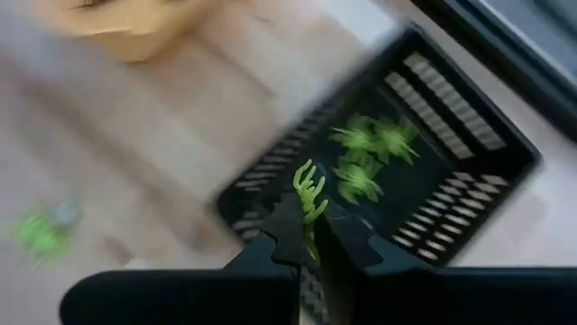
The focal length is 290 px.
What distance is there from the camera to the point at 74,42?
0.203 meters

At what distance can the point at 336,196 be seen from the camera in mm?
202

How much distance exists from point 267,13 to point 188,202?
148 millimetres

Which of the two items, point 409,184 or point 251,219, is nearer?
point 251,219

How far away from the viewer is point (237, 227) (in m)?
0.155

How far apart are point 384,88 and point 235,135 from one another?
111 millimetres

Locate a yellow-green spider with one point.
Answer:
(309, 191)

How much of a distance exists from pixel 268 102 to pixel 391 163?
98mm

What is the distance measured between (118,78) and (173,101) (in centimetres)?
4.1

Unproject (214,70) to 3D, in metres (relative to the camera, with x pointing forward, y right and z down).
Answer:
(0.209, -0.052, -0.063)

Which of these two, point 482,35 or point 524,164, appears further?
point 482,35

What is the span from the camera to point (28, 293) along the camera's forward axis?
0.186 metres

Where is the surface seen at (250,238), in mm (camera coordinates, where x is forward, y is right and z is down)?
(156, -20, 42)

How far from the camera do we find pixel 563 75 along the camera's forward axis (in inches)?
8.21

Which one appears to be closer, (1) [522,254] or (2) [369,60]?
(2) [369,60]

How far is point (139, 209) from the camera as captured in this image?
19.6 centimetres

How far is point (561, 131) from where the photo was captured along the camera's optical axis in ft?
0.725

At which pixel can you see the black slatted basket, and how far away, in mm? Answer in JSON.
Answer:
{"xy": [469, 195], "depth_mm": 181}

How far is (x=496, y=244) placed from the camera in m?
0.211
